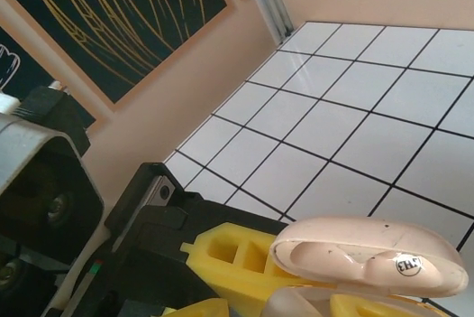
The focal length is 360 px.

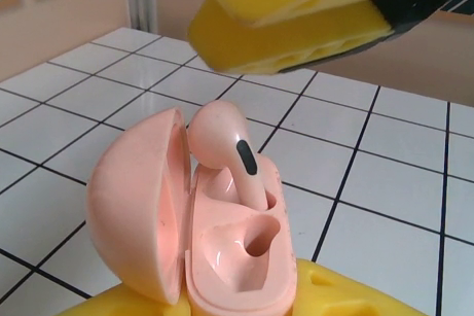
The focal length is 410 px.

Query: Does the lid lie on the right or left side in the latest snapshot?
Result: left
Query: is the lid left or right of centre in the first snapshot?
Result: right
